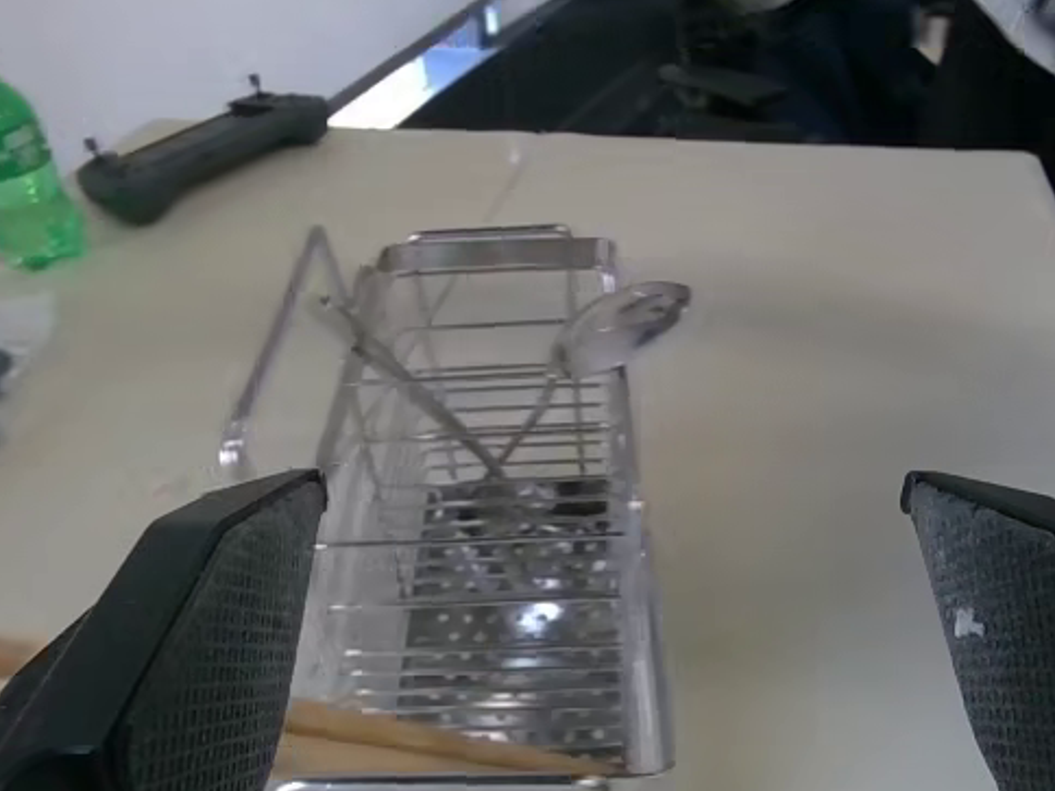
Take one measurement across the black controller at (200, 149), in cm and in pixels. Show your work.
Real span ≈ 20.8 cm
Edges: (86, 194), (324, 102)
Span in pixels = √((324 - 86)² + (194 - 102)²) = 255 px
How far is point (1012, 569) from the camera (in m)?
0.081
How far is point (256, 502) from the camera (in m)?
0.086
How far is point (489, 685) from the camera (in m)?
0.316
